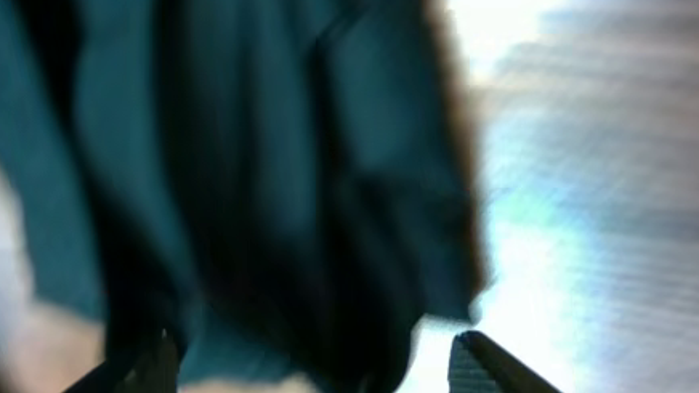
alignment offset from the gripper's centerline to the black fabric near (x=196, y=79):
left 4.2 cm; up 2.2 cm
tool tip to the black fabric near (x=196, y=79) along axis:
11.1 cm
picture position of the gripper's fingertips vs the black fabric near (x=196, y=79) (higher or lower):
lower
